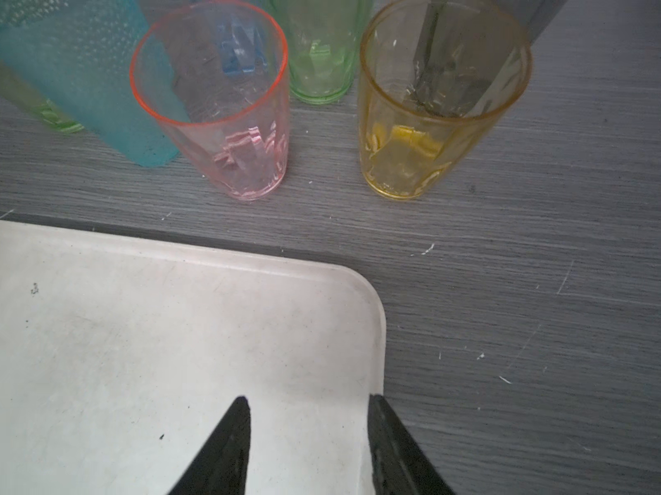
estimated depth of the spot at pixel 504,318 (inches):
7.5
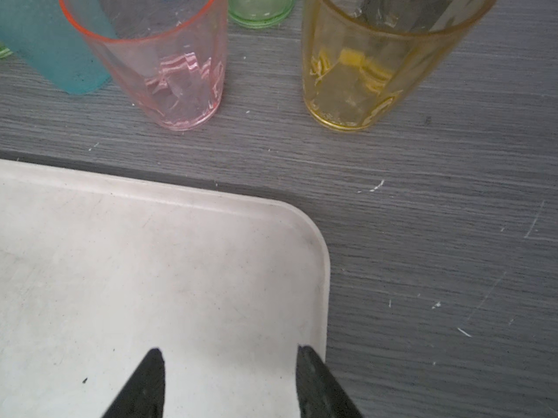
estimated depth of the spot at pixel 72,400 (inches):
6.2
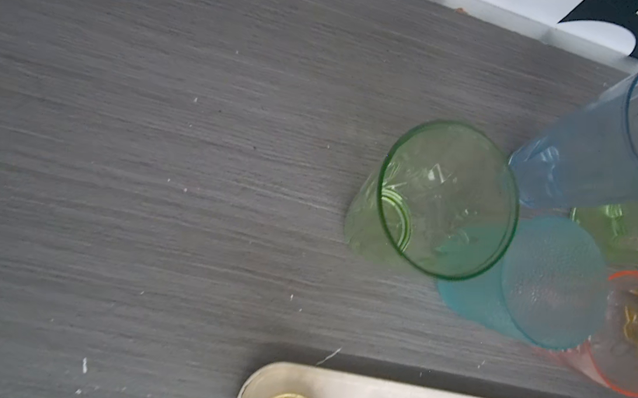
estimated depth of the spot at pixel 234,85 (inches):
13.7
